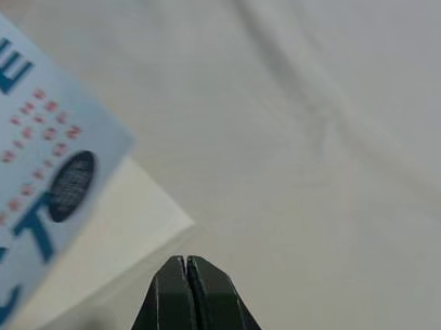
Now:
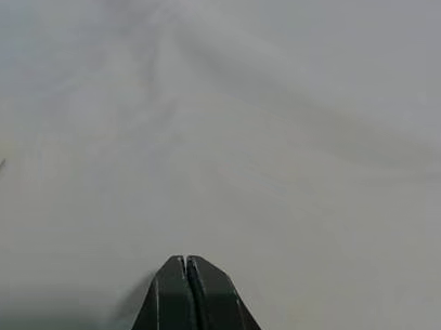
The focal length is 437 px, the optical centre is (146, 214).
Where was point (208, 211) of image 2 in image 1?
[344, 237]
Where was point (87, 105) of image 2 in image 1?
[270, 162]
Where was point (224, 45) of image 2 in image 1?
[357, 138]
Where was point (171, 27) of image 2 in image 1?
[322, 119]
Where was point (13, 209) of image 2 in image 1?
[233, 216]
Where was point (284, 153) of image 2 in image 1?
[390, 213]
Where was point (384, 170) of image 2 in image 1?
out of view
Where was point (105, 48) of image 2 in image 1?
[279, 126]
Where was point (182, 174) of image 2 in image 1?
[329, 214]
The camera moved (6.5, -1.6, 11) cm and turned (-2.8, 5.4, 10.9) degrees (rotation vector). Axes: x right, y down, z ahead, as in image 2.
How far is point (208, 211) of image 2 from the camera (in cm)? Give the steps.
In image 1: (344, 237)
Lens distortion: small
Corrected for the turn = (344, 237) rotated by (2.8, -5.4, -10.9) degrees = (295, 183)
Disparity in x = 295 − 208 = 87 px
Pixels from centre = 295 − 146 = 149 px
Depth = (focal length × move right − pixels from centre × move ahead) ÷ disparity = (437 × 6.5 − 149 × 11) ÷ 87 = (2840.5 − 1639) ÷ 87 = 1201.5 ÷ 87 = 13.8 cm
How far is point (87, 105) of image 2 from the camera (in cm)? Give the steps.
In image 1: (270, 162)
Lens distortion: small
Corrected for the turn = (270, 162) rotated by (2.8, -5.4, -10.9) degrees = (214, 123)
Disparity in x = 214 − 87 = 127 px
Pixels from centre = 214 − 146 = 68 px
Depth = (focal length × move right − pixels from centre × move ahead) ÷ disparity = (437 × 6.5 − 68 × 11) ÷ 127 = (2840.5 − 748) ÷ 127 = 2092.5 ÷ 127 = 16.5 cm
